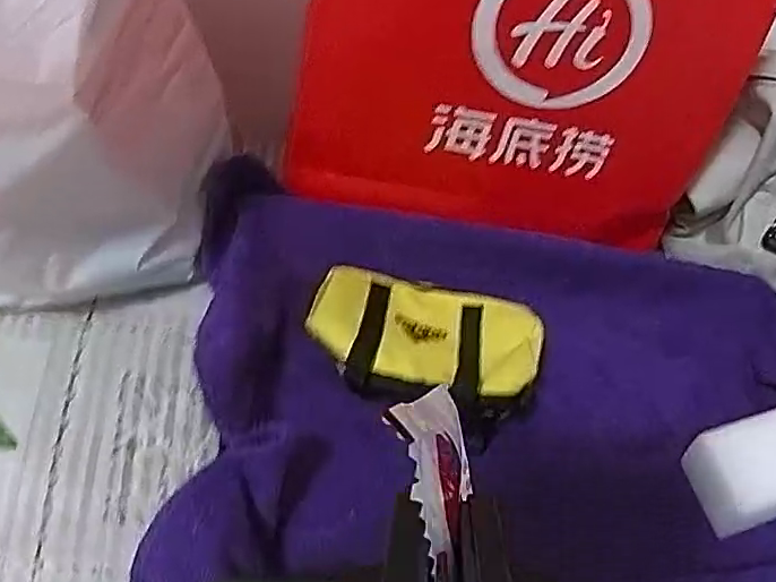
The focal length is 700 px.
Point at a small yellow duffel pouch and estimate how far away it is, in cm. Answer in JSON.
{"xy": [396, 340], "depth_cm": 31.6}
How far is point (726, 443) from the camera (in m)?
0.325
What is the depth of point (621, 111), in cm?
33.4
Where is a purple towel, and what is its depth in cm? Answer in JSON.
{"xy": [661, 350], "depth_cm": 40.0}
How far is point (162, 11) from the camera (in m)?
0.242
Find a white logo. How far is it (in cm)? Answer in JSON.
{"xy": [578, 18], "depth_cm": 29.3}
